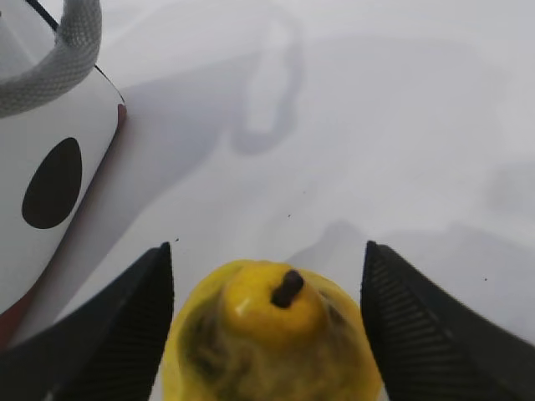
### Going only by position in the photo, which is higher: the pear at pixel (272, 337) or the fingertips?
the fingertips

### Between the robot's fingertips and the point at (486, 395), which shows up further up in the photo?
the robot's fingertips

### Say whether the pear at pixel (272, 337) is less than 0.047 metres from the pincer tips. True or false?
true

